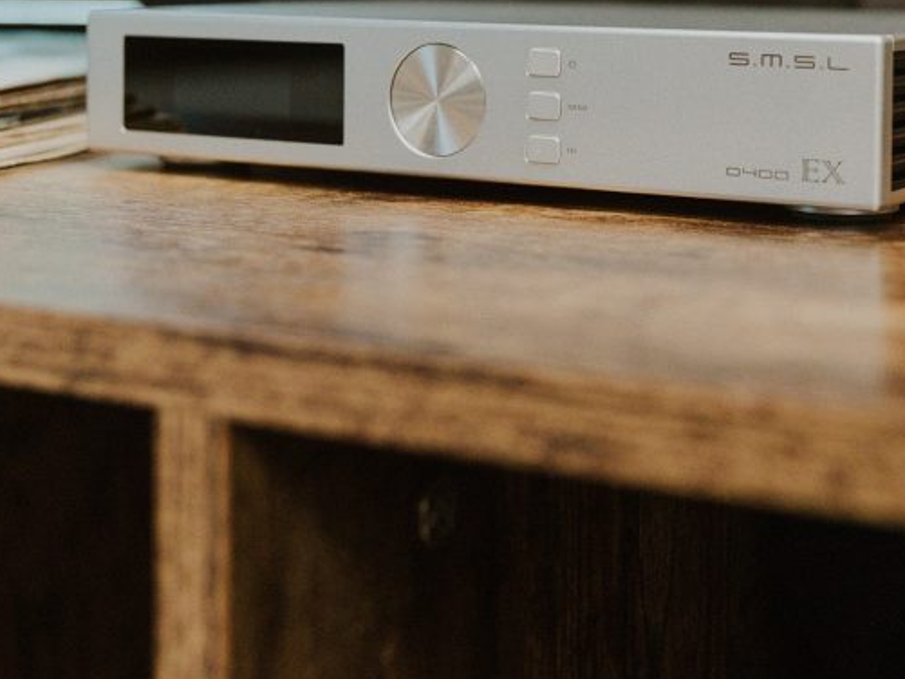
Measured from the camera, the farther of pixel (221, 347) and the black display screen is the black display screen.
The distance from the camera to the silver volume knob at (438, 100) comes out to 66.0 centimeters.
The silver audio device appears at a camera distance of 63.7 centimeters.
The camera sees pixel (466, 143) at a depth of 65.7 centimeters.
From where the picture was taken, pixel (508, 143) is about 65.0 centimeters away.
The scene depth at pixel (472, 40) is 65.2 centimeters.
